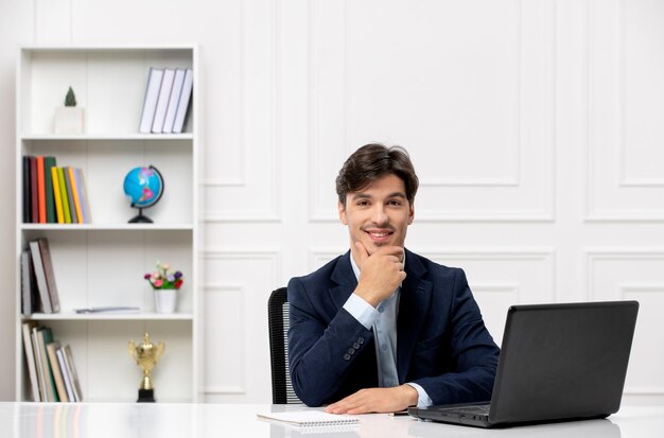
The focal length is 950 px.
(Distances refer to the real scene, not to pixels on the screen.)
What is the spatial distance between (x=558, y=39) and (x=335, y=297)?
2.48 meters

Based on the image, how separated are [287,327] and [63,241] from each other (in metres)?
2.27

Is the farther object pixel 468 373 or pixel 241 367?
pixel 241 367

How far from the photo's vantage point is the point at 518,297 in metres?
4.22

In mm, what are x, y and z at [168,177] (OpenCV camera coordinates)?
(-734, -185, 4258)

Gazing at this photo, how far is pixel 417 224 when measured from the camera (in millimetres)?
4230

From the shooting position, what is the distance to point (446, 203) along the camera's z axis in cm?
425

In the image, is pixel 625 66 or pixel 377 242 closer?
pixel 377 242

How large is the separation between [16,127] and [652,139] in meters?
2.81

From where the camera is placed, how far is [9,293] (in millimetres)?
4289

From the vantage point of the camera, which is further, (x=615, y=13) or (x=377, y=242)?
(x=615, y=13)

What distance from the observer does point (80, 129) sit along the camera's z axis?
416cm

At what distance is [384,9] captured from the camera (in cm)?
427

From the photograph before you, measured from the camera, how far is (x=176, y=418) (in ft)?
5.66

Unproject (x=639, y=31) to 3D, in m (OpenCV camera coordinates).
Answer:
(1.38, -0.84, 4.27)

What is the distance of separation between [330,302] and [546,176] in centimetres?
228

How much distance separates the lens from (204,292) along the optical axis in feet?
13.9

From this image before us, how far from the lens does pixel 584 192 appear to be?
13.9 ft

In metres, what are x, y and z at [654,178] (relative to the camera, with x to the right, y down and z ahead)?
(1.44, -0.18, 4.25)

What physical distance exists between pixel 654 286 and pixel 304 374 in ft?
8.70

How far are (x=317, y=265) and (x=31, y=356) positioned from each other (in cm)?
129
